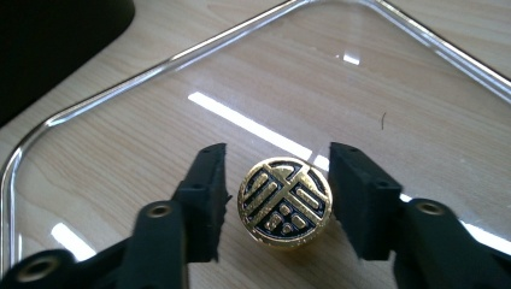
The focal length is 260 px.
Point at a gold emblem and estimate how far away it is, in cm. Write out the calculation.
Position in the image: (285, 195)
Edge pixels: (238, 202), (330, 202)
Span in pixels = 330 - 238 = 92 px
Real span ≈ 3.2 cm
Distance = focal length · real span / span in pixels = 260 · 3.2 / 92 = 9.0 cm
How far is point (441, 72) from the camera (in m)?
0.143
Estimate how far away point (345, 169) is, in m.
0.082
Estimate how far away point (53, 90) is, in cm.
18.0
